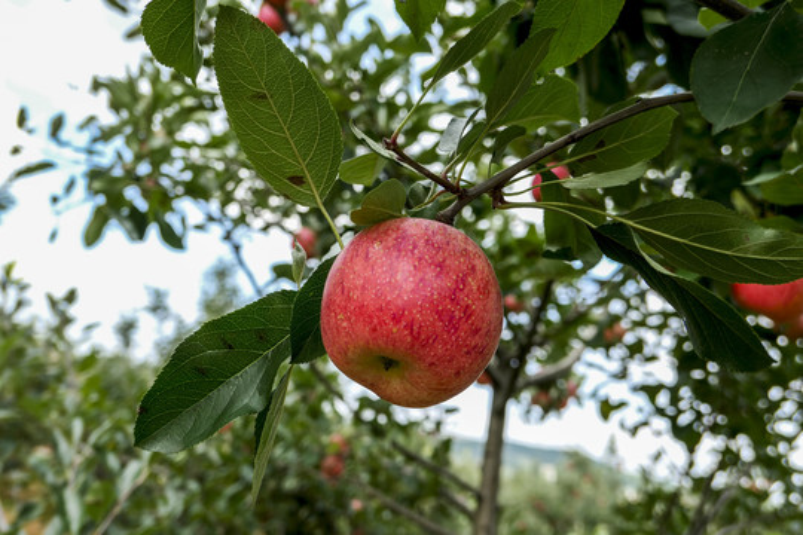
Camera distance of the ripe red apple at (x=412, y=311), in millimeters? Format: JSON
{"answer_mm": 284}

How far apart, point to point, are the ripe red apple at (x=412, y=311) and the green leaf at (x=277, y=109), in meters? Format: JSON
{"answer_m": 0.095}

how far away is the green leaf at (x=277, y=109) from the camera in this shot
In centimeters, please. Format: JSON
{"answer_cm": 27.9}

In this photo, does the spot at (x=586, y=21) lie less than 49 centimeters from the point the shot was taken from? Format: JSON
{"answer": true}

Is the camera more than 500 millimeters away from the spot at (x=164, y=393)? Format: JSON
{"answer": false}

